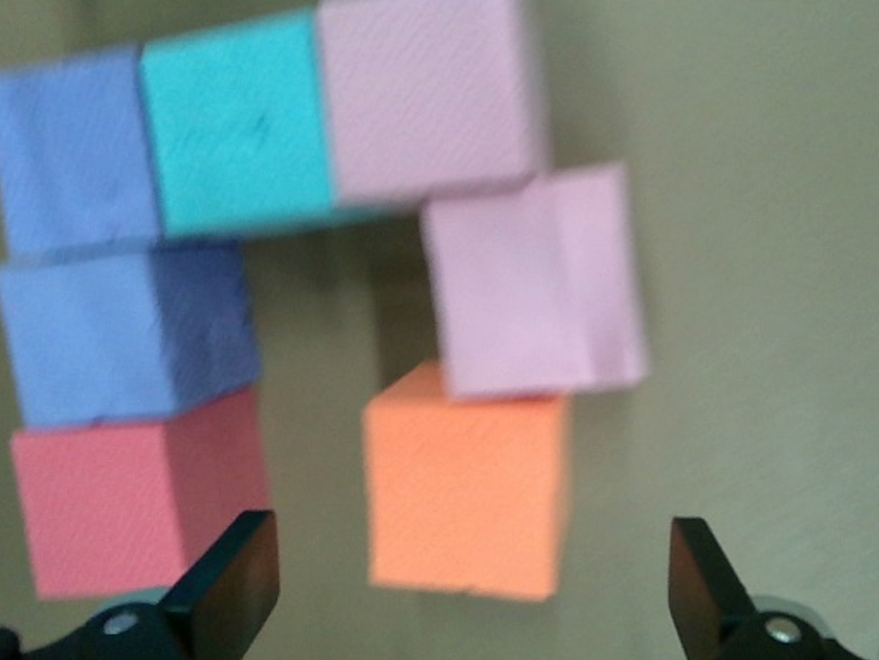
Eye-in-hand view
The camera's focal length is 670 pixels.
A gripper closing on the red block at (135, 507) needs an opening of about six centimetres.
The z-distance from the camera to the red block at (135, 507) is twenty-three centimetres.
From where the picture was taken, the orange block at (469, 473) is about twenty centimetres away.
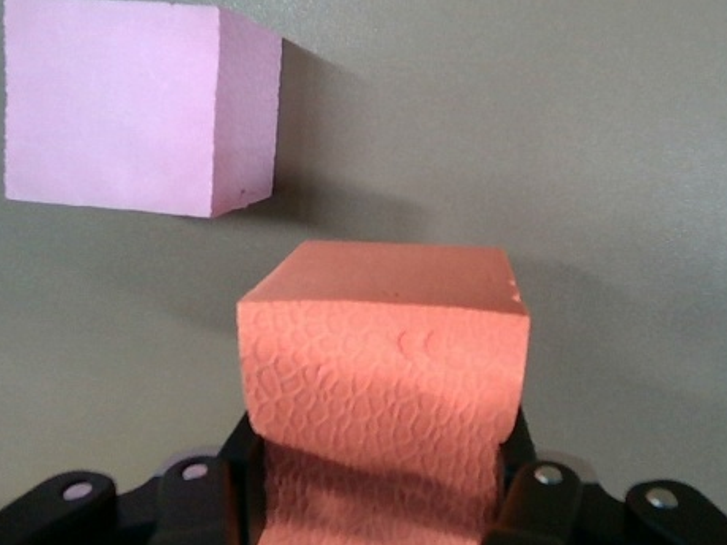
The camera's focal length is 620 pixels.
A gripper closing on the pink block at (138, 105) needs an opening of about six centimetres.
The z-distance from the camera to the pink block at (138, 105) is seventeen centimetres.
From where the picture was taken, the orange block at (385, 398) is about twelve centimetres away.
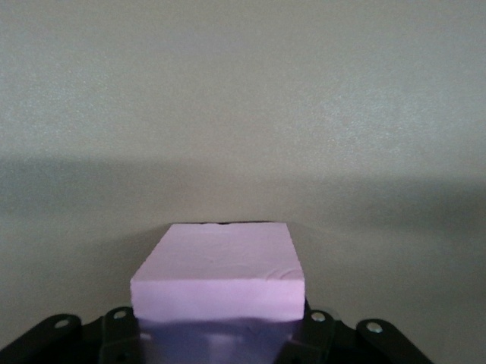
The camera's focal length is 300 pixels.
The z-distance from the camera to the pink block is eleven centimetres.
